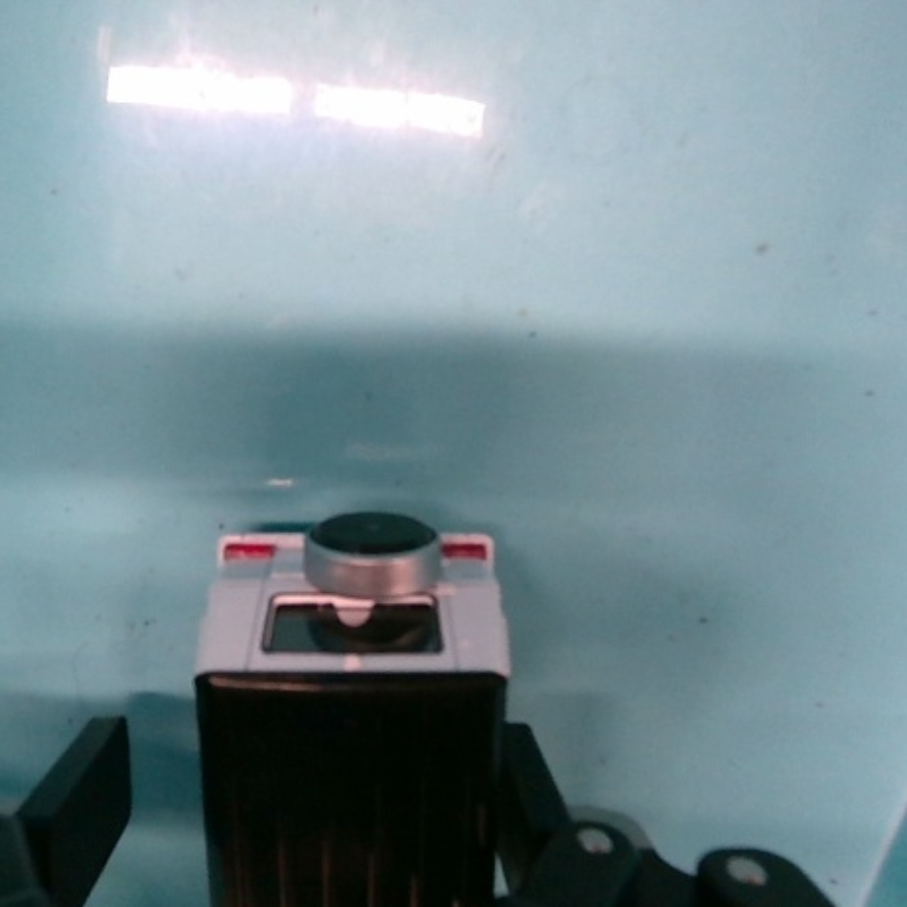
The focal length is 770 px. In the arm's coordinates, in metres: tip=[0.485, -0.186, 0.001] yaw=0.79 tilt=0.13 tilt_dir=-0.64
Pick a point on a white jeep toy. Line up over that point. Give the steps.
White jeep toy: pixel (349, 653)
Where the gripper would land: (315, 754)
Error right in the image ≈ 0.008 m
Error up in the image ≈ 0.046 m
Image right, in the arm's axes = (cos(yaw), sin(yaw)) = (cos(0.79), sin(0.79)) = (0.704, 0.710)
Image up, in the arm's axes = (-sin(yaw), cos(yaw)) = (-0.710, 0.704)
Move = error right * image right + error up * image up = 0.008 * (0.704, 0.710) + 0.046 * (-0.710, 0.704) = (-0.027, 0.038) m
Goal = tip + move = (0.485, -0.186) + (-0.027, 0.038) = (0.458, -0.148) m
Length of the move = sqrt((-0.027)^2 + 0.038^2) = 0.047 m
Lined up to begin with (within 0.02 m)? 0.047 >= 0.02, so no
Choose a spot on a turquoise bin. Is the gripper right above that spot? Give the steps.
Turquoise bin: pixel (557, 296)
Where the gripper would land: (315, 754)
Error right in the image ≈ 0.048 m
Error up in the image ≈ 0.095 m
Image right, in the arm's axes = (cos(yaw), sin(yaw)) = (cos(0.79), sin(0.79)) = (0.704, 0.710)
Image up, in the arm's axes = (-sin(yaw), cos(yaw)) = (-0.710, 0.704)
Move = error right * image right + error up * image up = 0.048 * (0.704, 0.710) + 0.095 * (-0.710, 0.704) = (-0.034, 0.101) m
Goal = tip + move = (0.485, -0.186) + (-0.034, 0.101) = (0.451, -0.085) m
Length of the move = sqrt((-0.034)^2 + 0.101^2) = 0.107 m
Lined up (within 0.02 m)? 0.107 >= 0.02, so no
